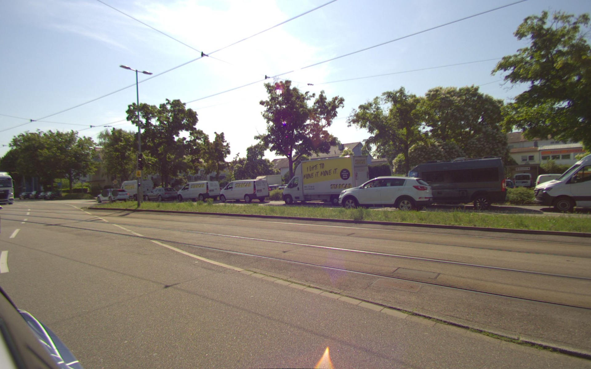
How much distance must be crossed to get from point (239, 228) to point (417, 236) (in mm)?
5799

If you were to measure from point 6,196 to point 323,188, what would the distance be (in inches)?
1569

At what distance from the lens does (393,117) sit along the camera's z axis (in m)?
18.8

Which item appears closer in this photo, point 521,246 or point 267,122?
point 521,246

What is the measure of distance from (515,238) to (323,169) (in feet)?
45.7

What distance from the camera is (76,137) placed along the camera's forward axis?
56872 mm

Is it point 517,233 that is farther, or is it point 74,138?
point 74,138

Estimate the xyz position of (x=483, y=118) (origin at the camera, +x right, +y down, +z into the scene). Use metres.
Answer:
(23.07, -7.55, 36.82)

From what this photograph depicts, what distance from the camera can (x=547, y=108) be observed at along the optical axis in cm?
1750

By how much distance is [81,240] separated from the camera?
9062 mm

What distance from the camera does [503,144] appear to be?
120ft

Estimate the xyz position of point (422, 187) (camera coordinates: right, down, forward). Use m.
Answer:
(5.52, 0.15, 12.91)

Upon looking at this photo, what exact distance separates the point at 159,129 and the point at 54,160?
101 ft

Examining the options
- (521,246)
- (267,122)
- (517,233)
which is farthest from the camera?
(267,122)

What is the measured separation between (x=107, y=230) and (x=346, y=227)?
8881mm

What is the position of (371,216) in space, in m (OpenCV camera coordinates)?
(2.98, 1.19, 11.36)

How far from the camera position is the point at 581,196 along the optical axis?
13188mm

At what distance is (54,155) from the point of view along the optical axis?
56.6 m

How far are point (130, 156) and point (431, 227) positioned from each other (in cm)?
4040

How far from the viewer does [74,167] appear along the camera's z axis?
54.2 m

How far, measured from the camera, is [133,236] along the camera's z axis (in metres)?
10.1

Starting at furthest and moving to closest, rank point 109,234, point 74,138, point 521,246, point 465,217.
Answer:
1. point 74,138
2. point 109,234
3. point 465,217
4. point 521,246

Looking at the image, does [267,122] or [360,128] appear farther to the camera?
[267,122]
